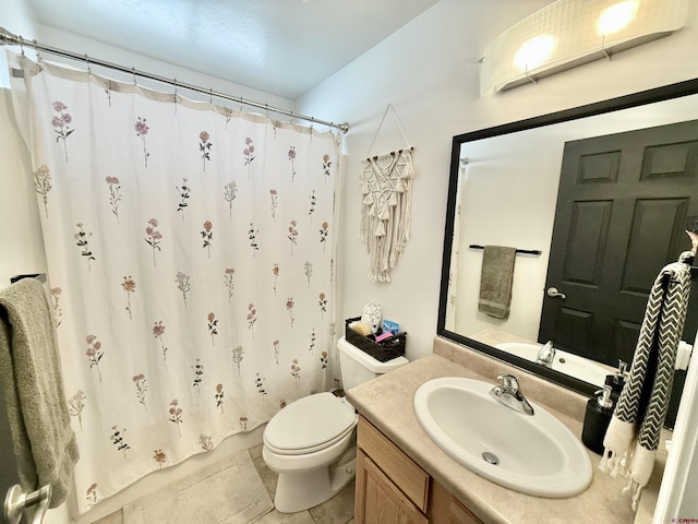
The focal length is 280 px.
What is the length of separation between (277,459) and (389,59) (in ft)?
6.62

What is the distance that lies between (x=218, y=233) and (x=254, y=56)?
1.05 meters

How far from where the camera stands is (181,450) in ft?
4.94

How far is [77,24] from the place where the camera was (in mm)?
1372

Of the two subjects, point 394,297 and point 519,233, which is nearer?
point 519,233

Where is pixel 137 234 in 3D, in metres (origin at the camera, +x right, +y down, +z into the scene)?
(-0.97, -0.13, 1.27)

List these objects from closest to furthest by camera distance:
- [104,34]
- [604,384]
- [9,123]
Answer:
[604,384], [9,123], [104,34]

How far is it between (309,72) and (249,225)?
3.53 feet

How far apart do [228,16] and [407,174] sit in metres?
1.11

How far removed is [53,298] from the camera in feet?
3.62

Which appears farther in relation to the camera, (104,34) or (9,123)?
(104,34)

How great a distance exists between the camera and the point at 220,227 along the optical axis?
1471mm

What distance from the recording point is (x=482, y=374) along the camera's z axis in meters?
1.14

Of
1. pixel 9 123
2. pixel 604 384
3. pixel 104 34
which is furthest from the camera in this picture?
pixel 104 34

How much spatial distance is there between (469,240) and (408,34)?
104 centimetres

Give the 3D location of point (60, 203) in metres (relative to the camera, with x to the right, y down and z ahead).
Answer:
(-1.15, -0.23, 1.10)

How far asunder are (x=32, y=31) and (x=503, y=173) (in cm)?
218

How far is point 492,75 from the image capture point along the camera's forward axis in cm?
102

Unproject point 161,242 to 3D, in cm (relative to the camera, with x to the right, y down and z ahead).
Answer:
(-90, -9, 132)

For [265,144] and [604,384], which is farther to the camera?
[265,144]

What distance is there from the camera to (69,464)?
853 millimetres

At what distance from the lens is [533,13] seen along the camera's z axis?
884 millimetres

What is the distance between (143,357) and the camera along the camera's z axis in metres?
1.36
